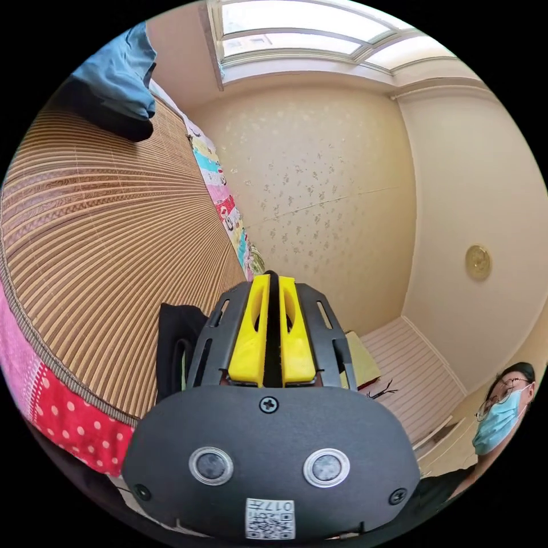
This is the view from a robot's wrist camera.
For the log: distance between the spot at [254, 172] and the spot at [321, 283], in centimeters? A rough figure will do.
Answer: 149 centimeters
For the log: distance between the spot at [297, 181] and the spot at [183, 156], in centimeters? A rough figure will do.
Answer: 120 centimeters
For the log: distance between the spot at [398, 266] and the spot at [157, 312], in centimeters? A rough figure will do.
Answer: 279 centimeters
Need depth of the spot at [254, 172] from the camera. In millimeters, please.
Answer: 1329 millimeters
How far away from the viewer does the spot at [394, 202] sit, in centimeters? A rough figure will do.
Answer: 160 centimeters
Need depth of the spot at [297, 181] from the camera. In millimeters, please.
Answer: 1419 millimeters
